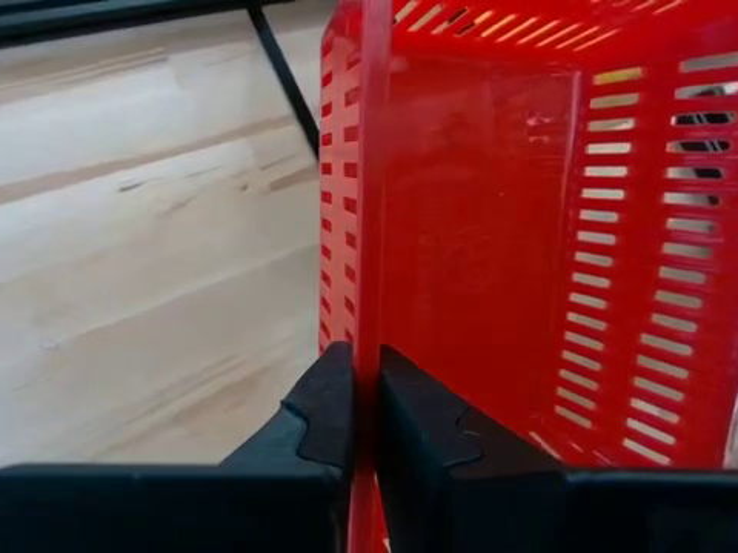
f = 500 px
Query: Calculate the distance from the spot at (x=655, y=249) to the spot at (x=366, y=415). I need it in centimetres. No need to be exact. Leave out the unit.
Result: 15
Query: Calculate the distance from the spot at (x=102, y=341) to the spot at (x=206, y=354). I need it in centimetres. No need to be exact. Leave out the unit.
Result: 6
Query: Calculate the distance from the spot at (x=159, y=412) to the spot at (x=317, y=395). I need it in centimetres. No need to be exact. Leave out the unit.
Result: 24
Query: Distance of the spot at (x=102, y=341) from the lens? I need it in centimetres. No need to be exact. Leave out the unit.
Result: 28
